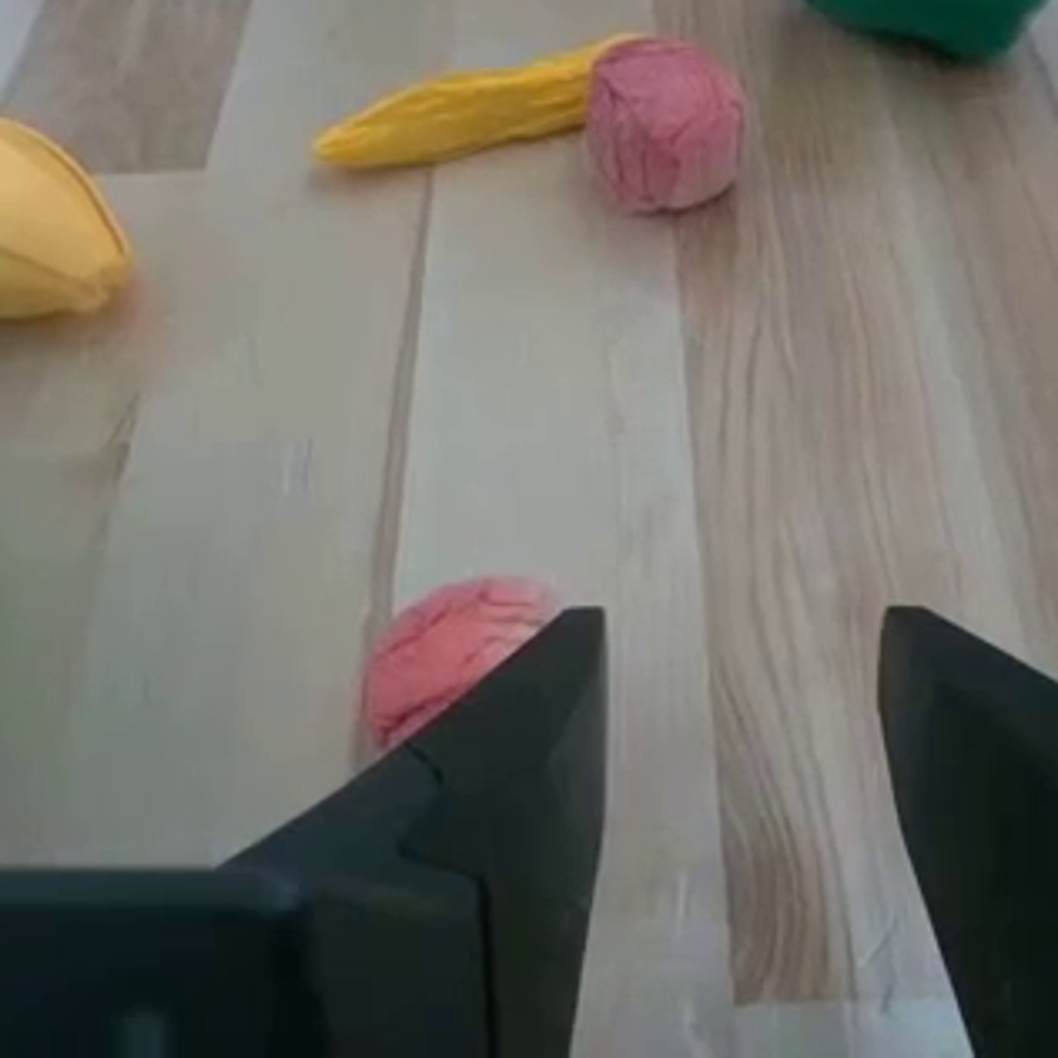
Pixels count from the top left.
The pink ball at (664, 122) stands 0.023 m high.
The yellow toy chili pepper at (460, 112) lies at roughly 0.199 m from the camera.
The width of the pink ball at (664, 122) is 0.027 m.
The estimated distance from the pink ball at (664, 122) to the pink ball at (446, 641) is 0.099 m.
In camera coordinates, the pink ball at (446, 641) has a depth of 0.124 m.
